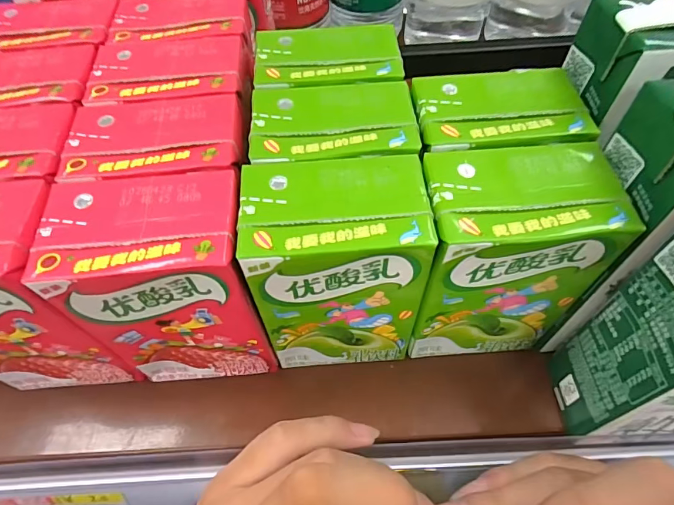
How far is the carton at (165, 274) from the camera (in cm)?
18.1
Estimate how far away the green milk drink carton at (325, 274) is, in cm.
18.3
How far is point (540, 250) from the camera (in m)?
0.16
